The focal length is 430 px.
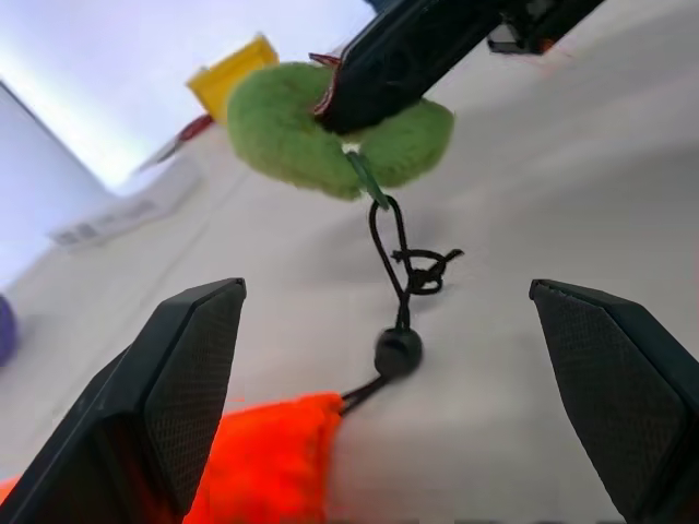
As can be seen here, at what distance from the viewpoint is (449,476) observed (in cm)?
12.2

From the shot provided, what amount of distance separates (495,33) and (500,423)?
4.71 inches

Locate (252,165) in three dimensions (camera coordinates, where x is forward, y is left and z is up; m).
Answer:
(0.133, 0.030, 0.031)

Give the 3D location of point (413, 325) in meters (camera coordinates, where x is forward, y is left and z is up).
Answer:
(0.170, -0.025, -0.025)

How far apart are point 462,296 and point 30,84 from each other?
0.94 metres

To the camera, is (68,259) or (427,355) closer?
(427,355)

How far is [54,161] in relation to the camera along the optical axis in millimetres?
822

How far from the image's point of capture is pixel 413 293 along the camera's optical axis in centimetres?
17.5

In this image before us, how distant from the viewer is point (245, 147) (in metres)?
0.13

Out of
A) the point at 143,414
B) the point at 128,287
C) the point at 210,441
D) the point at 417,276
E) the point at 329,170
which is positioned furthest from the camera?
the point at 128,287

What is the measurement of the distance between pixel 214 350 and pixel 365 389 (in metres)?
0.08

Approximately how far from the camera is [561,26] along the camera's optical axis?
12.3cm

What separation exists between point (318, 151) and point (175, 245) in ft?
0.90

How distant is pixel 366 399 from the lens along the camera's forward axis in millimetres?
155

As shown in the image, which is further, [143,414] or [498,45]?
[498,45]

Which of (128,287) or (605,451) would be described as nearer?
(605,451)

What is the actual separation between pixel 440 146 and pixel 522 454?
9.3 centimetres

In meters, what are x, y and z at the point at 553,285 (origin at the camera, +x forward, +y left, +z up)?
(0.098, -0.047, -0.005)

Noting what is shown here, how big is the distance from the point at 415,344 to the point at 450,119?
76mm

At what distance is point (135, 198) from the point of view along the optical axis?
41.1 centimetres

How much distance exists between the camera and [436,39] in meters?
0.13

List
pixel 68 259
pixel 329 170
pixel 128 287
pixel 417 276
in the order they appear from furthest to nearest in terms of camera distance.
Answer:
1. pixel 68 259
2. pixel 128 287
3. pixel 417 276
4. pixel 329 170

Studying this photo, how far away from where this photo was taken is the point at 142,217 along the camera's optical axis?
1.403 feet
